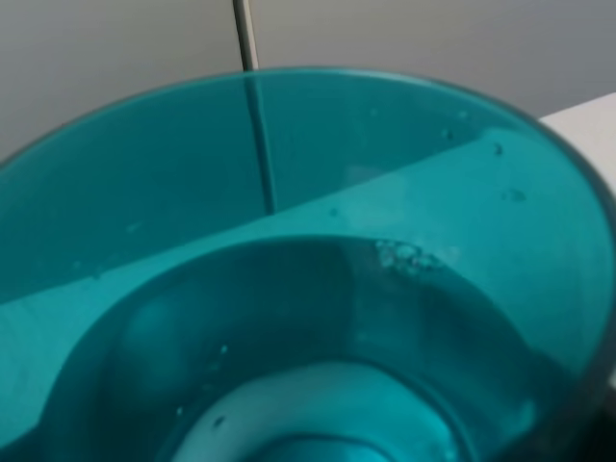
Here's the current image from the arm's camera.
Q1. Please report the distance between the lens and pixel column 111, row 22.
A1. 11.3 inches.

Q2. how far away is pixel column 134, row 17 from the camera in this shot
A2. 11.4 inches.

Q3. Camera-to-pixel column 233, row 64 range?
A3. 12.8 inches.

Q4. does pixel column 322, row 36 sit further than 6 inches away from the lens
Answer yes or no.
A4. Yes.

Q5. depth of pixel column 298, row 21
A5. 12.8 inches.

Q6. Roughly how far is pixel column 373, row 29 from pixel column 233, row 64 in the actual scene?
A6. 3.4 inches.

Q7. Is pixel column 373, row 29 in excess of 30 inches from the lens? Answer yes or no.
A7. No.

Q8. From the camera, how far is pixel column 373, row 58?
A8. 14.0 inches.

